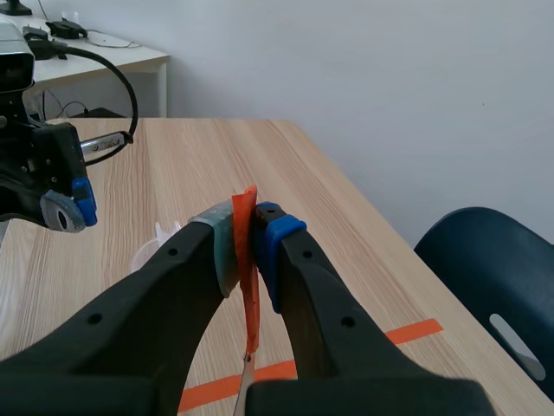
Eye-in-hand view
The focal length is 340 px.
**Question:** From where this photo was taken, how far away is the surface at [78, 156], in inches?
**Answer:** About 10.3 inches.

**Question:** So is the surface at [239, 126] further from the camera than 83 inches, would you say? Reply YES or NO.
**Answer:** NO.

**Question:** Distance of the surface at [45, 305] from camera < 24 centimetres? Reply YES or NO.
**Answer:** NO.

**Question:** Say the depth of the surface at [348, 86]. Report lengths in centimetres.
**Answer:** About 95.2 centimetres.

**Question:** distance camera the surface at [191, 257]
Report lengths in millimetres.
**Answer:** About 87 millimetres.

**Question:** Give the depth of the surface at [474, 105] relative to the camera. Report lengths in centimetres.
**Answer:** About 80.8 centimetres.

